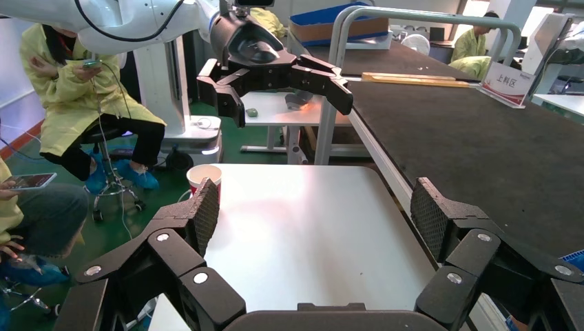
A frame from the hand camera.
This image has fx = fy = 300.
What's farther from the viewpoint: the spot at pixel x=469, y=179 or the spot at pixel x=297, y=217? -> the spot at pixel x=297, y=217
The spot at pixel x=358, y=160: more than 1.9 m from the lens or not? -> no
Please tell me the depth of the spot at pixel x=21, y=164 as seen from the camera. -> around 2.22 m
What depth does the camera see the spot at pixel x=96, y=195 at? -> around 1.79 m
How far into the scene is the spot at pixel x=113, y=115, counting from the camera? -> around 1.45 m
